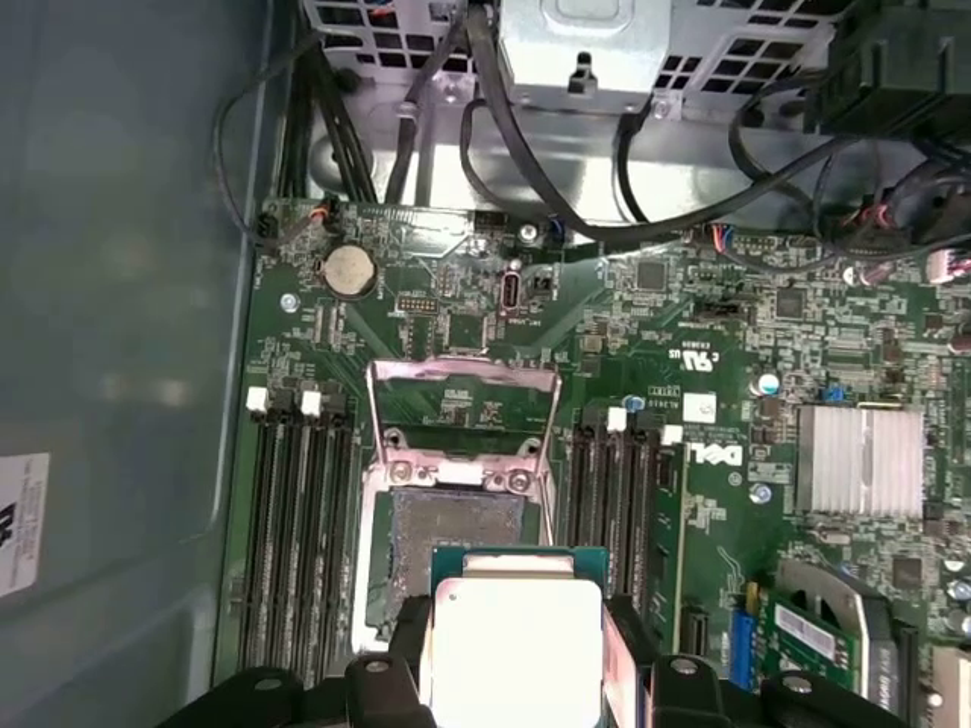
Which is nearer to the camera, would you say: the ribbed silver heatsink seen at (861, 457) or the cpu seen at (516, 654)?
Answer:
the cpu
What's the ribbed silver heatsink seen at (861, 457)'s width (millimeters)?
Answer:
approx. 47 millimeters
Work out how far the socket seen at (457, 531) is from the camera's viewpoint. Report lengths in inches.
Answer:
approx. 9.2 inches
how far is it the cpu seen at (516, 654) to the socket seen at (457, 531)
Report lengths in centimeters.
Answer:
approx. 8.8 centimeters
